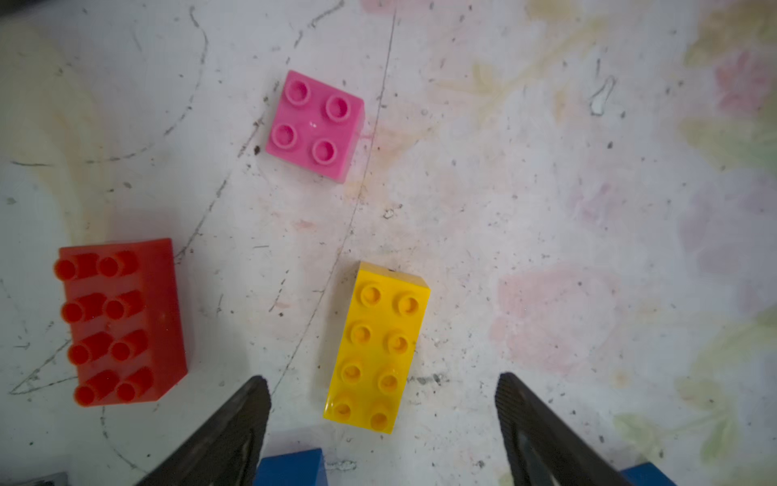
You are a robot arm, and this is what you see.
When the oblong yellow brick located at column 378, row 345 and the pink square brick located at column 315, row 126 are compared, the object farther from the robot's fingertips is the pink square brick.
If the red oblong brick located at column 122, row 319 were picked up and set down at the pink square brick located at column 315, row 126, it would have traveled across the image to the right.
